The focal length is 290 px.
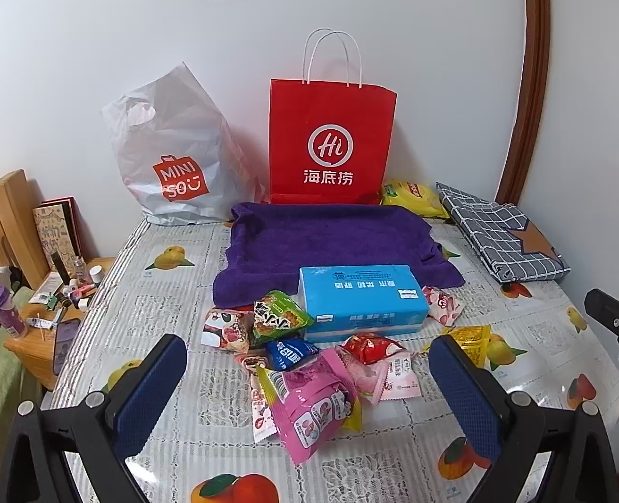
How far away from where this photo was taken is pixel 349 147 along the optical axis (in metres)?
0.512

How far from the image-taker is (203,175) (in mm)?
480

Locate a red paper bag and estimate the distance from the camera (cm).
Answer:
(330,139), 50.2 cm

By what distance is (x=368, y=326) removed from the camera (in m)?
0.335

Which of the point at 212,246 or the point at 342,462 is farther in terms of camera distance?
the point at 212,246

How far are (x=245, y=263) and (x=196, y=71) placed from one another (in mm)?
435

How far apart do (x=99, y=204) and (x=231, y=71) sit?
492 millimetres

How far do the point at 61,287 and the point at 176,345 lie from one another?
800mm

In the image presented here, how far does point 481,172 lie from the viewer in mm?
704

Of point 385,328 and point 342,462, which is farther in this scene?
point 385,328

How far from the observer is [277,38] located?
48.1cm

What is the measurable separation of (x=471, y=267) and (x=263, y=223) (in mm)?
404

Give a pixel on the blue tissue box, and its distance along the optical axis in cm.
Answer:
(360, 303), 32.7 cm

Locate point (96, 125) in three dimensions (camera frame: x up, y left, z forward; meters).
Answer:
(0.308, 0.517, 0.515)

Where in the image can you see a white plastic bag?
(171,163)

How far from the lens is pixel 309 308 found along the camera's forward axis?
12.56 inches

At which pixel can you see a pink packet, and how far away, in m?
(313, 402), 0.216 m

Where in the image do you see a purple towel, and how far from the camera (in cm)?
(331,242), 51.9 cm

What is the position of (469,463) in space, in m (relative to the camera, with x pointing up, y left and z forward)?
(-0.221, -0.168, 0.208)

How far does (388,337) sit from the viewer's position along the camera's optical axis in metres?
0.359

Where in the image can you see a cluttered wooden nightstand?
(53, 318)

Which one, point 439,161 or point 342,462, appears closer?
point 342,462

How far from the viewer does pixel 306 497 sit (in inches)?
7.59
